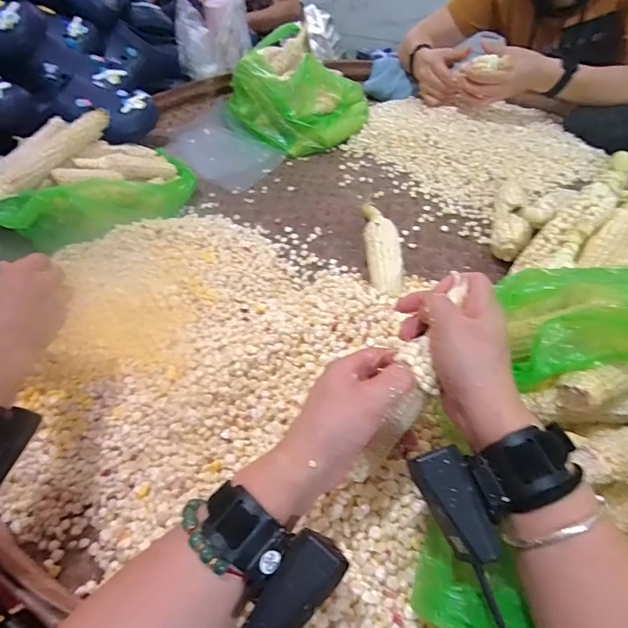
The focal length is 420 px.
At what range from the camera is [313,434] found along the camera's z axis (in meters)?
0.281

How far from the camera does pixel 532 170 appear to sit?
2.407 feet

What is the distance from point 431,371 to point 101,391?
0.369m

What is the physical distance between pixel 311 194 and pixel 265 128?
0.280m

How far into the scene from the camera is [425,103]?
906 mm

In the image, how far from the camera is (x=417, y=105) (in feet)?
3.028

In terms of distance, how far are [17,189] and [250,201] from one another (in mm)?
367

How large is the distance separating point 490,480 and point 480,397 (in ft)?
0.177

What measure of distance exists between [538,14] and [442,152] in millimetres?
508

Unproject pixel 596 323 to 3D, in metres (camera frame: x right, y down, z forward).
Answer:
(0.224, 0.008, 0.330)

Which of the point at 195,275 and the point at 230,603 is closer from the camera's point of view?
the point at 230,603

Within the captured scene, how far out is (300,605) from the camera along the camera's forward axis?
24.8 cm

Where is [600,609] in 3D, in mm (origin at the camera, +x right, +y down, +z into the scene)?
(157, 162, 229)

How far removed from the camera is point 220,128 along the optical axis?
973 mm

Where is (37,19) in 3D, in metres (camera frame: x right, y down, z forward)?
(-0.537, -0.573, 0.812)

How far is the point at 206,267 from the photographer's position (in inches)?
23.16

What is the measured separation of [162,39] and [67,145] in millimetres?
560

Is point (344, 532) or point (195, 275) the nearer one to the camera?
point (344, 532)

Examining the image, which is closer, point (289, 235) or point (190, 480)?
point (190, 480)

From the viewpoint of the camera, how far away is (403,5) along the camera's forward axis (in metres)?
2.311

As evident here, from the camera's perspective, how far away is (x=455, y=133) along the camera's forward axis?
80.4 cm

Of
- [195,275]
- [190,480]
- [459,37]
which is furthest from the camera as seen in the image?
[459,37]

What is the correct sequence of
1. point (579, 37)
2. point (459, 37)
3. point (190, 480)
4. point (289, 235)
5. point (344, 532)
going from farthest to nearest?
point (459, 37) → point (579, 37) → point (289, 235) → point (190, 480) → point (344, 532)
